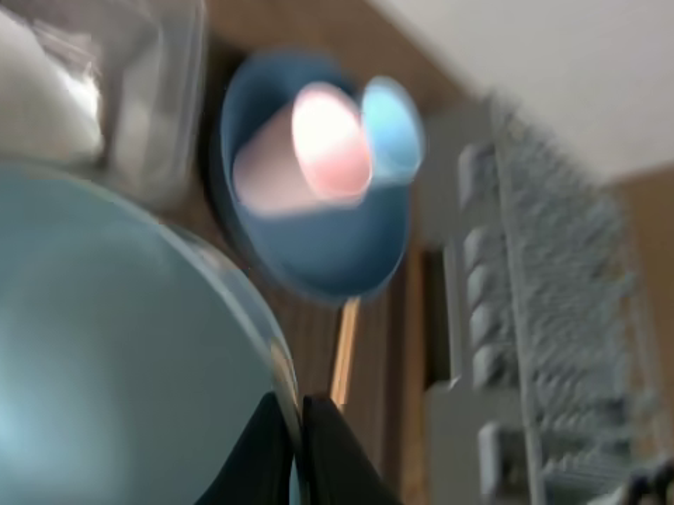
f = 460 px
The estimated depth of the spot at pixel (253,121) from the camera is 361 mm.
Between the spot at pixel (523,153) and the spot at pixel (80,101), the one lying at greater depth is the spot at pixel (523,153).
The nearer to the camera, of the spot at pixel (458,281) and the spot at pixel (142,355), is the spot at pixel (142,355).
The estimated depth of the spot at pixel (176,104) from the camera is 252 mm.
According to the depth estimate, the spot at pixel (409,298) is 488 mm from the camera.
